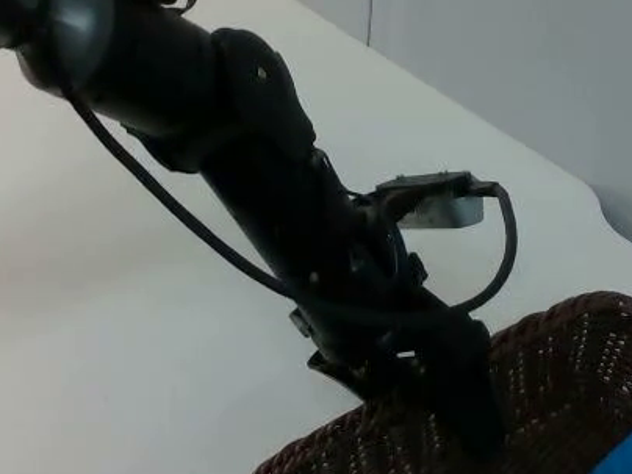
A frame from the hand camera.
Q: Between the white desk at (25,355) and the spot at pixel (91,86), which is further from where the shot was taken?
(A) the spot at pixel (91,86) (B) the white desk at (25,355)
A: B
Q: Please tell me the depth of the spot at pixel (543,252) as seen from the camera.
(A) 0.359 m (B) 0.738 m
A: B
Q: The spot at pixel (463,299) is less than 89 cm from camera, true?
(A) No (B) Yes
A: B
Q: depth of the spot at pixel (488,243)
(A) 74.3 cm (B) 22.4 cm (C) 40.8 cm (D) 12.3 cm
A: A
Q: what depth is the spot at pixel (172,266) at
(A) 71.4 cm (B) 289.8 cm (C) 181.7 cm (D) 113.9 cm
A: A
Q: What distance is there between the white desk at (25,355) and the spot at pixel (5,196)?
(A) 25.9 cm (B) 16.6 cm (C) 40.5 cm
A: B
